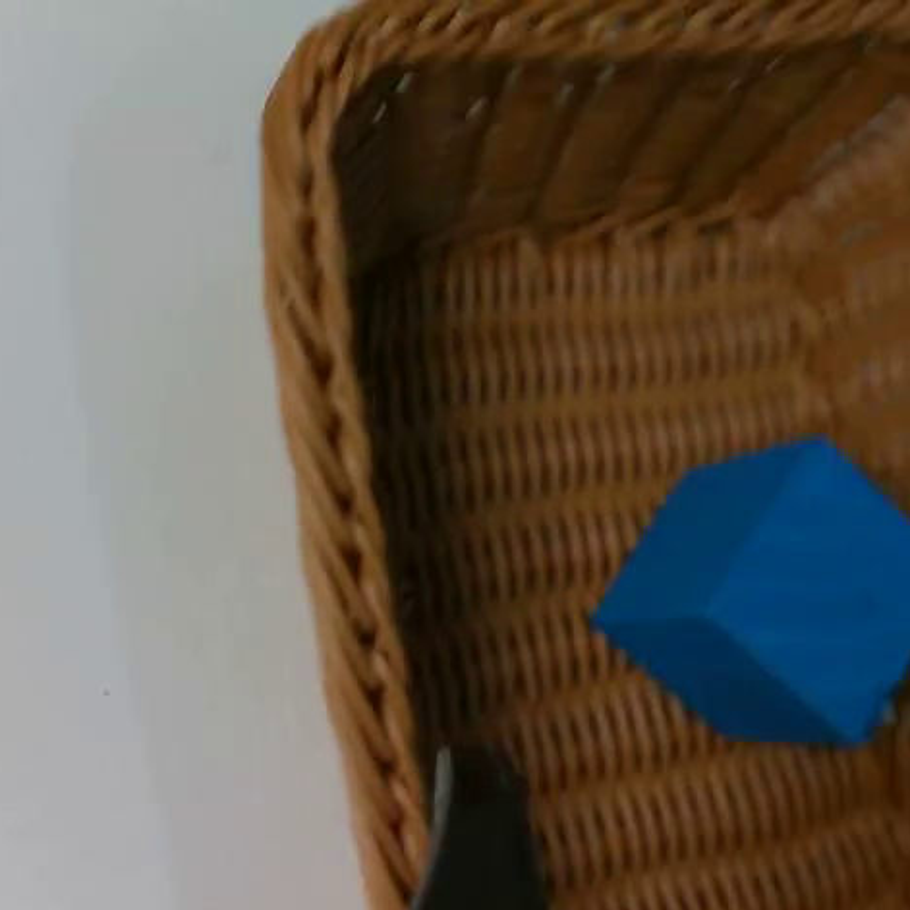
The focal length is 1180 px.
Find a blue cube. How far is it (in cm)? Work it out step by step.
Location: (779, 594)
Edges: (667, 501), (896, 684)
Apparent size = sqrt((896 - 667)**2 + (684 - 501)**2) = 293 px
Actual size ~ 6.8 cm
Depth = focal length * actual size / apparent size = 1180 * 6.8 / 293 = 27.4 cm
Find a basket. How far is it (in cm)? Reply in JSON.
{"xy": [594, 250], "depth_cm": 31.1}
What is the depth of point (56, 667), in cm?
27.2
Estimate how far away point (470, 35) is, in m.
0.235
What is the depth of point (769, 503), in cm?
25.7
